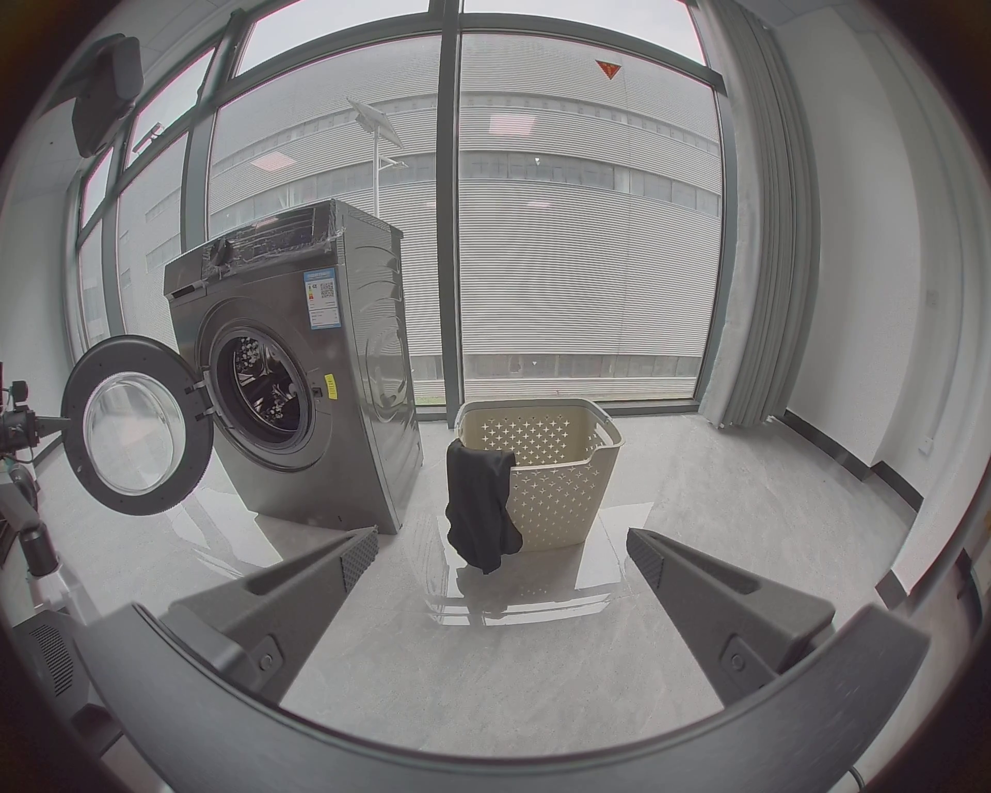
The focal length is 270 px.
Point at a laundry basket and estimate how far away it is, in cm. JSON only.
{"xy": [565, 444], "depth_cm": 79.7}
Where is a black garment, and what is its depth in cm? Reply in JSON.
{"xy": [483, 533], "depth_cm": 51.8}
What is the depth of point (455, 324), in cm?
108.2
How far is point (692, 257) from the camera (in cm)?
112.9
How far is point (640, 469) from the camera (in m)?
0.973
